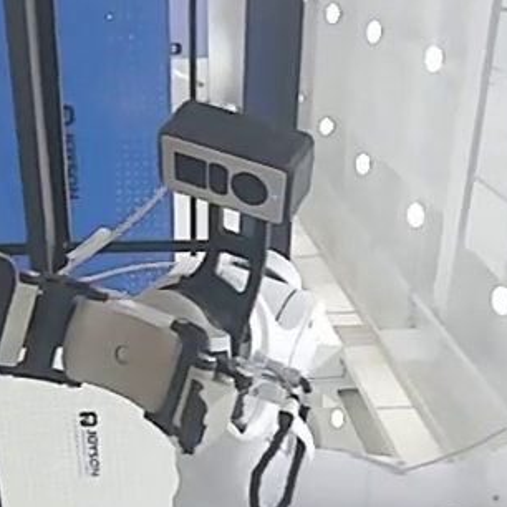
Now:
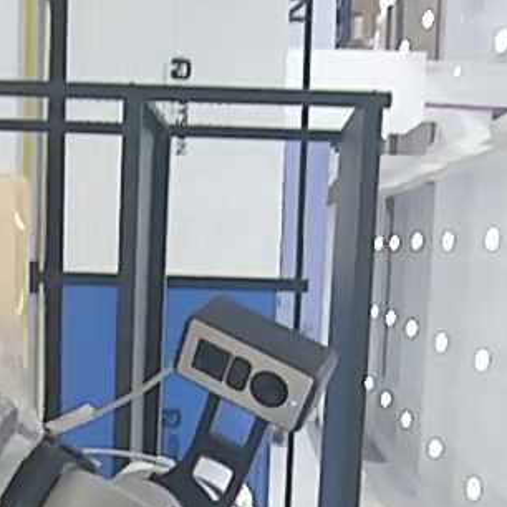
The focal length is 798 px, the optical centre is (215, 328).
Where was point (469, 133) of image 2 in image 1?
out of view
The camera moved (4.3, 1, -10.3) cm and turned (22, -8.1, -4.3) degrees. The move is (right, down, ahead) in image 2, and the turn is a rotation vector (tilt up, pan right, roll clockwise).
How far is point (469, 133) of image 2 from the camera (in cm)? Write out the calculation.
In image 1: out of view, so can't triangulate
Depth ≈ 598.8 cm
